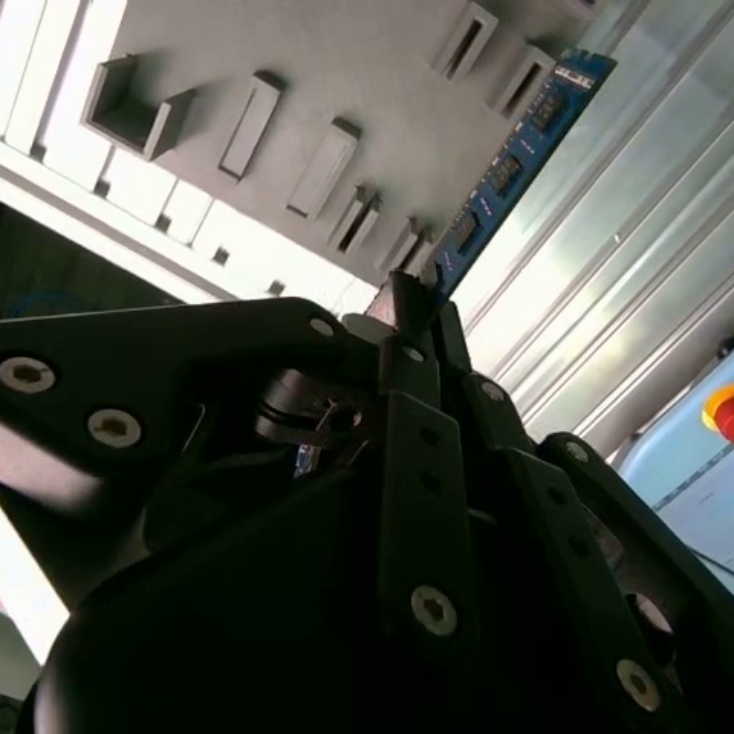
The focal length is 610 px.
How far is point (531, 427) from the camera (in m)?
0.441
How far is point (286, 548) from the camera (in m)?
0.074
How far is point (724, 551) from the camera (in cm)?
45.4
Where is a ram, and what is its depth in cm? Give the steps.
Pixel: (522, 153)
Edge pixels: (441, 270), (594, 53)
Apparent span = √((594 - 441)² + (270 - 53)²) = 266 px
Physical span ≈ 6.2 cm
Depth = focal length · physical span / apparent span = 610 · 6.2 / 266 = 14.2 cm
